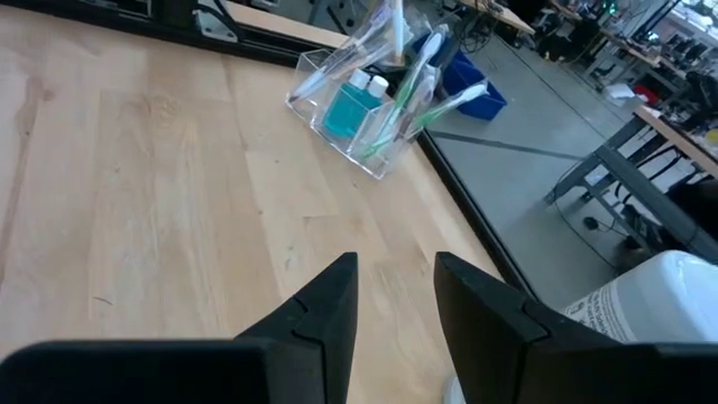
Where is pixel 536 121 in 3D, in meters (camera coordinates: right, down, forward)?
(1.826, -0.860, 3.765)

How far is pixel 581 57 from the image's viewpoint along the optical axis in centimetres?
546.1

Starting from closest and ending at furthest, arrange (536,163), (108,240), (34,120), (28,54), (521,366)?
1. (521,366)
2. (108,240)
3. (34,120)
4. (28,54)
5. (536,163)

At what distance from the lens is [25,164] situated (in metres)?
0.30

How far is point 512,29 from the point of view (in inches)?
109.19

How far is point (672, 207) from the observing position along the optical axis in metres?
2.06

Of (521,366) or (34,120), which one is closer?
(521,366)

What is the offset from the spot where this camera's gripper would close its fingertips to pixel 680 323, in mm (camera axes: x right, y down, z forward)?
(148, 41, 70)

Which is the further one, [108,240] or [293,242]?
[293,242]

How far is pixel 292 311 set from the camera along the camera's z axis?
0.224 feet

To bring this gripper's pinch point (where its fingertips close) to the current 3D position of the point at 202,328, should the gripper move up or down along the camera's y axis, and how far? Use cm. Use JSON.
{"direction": "down", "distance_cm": 7.7}

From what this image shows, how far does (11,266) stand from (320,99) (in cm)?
37.9

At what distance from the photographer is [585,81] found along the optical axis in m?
5.59

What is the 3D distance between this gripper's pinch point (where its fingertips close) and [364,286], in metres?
0.27

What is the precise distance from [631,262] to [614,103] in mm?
3896

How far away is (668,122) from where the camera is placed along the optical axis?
6.874ft

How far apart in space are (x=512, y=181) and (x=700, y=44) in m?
4.04

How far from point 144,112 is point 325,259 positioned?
25.6 centimetres

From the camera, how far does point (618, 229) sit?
2796 millimetres

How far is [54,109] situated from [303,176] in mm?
251

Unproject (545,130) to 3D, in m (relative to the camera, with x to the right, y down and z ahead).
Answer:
(1.885, -0.753, 3.696)

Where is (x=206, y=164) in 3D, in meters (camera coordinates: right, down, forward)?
(-0.165, -0.043, 0.387)

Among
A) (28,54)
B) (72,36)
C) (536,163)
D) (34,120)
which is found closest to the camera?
(34,120)

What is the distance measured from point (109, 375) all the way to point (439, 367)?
13.99 inches

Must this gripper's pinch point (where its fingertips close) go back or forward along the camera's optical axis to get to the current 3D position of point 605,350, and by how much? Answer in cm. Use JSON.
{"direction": "back", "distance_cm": 6.7}

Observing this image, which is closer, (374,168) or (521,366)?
(521,366)

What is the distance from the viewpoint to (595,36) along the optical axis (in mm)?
5263
